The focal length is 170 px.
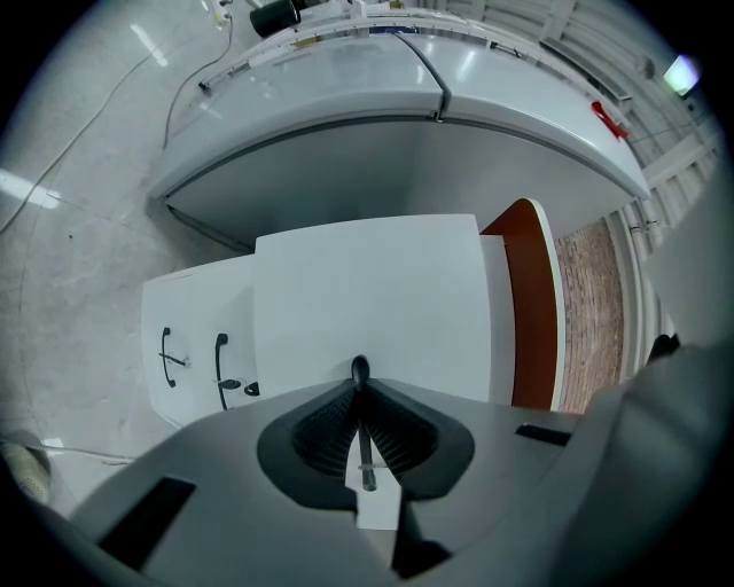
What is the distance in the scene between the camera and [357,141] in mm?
248

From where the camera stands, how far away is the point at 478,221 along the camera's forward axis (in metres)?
0.54

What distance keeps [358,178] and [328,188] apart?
79mm

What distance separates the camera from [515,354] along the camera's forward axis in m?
0.16

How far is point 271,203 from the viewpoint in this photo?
408 mm

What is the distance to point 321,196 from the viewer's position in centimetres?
40.4

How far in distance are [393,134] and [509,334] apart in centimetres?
34.7

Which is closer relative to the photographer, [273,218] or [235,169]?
[235,169]

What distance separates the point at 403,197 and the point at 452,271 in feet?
1.29

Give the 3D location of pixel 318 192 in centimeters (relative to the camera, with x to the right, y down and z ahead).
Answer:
(-11.5, -25.4, 38.6)

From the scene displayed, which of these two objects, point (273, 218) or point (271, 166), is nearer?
point (271, 166)

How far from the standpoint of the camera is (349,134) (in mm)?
232

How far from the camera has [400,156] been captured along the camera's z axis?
0.28 m

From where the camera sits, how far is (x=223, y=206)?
1.241 feet

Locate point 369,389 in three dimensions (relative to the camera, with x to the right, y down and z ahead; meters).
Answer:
(0.003, 0.059, 0.101)

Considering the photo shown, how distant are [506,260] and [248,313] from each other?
0.33 m

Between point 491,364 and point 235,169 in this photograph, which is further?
point 235,169
